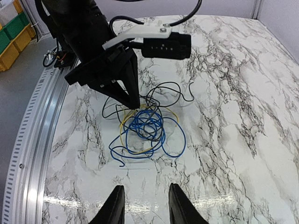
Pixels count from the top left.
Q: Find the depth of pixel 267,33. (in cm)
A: 44.5 centimetres.
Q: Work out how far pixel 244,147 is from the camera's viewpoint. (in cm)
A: 24.4 centimetres.
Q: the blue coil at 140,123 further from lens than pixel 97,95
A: No.
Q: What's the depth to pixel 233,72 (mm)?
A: 344 millimetres.
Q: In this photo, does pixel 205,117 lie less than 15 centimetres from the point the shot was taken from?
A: No.
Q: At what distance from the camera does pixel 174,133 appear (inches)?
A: 10.9 inches.
